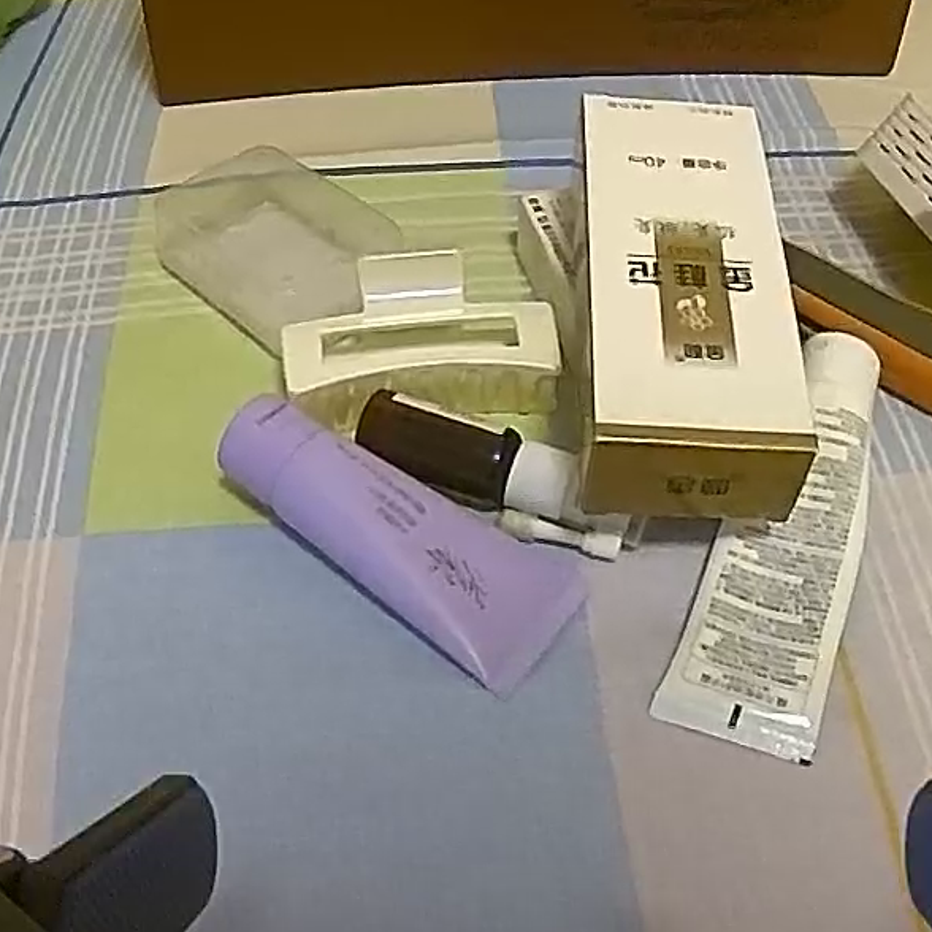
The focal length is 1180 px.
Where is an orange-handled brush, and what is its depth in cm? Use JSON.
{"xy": [913, 347], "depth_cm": 38.2}
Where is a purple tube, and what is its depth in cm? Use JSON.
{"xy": [406, 546], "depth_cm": 31.9}
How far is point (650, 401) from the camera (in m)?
0.302
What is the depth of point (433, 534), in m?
0.323
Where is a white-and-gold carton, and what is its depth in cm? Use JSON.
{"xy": [691, 292], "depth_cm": 32.3}
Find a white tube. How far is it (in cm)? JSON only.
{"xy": [779, 561], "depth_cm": 33.5}
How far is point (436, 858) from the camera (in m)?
0.283
